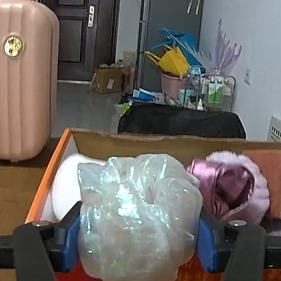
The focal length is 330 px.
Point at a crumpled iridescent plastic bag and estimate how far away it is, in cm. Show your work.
Pixel: (138, 217)
Edge pixels: (80, 224), (198, 222)
Span in pixels = √((198 - 80)² + (224 - 222)²) = 118 px
Actual span ≈ 4.4 cm
Depth = focal length · actual span / span in pixels = 330 · 4.4 / 118 = 12.3 cm
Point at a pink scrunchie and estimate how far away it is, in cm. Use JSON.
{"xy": [224, 191], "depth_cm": 27.1}
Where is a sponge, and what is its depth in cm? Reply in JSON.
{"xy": [275, 181], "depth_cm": 31.3}
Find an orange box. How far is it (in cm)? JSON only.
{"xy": [46, 186], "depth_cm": 27.7}
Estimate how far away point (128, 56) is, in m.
4.505
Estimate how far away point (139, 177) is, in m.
0.126
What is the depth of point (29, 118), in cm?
43.3
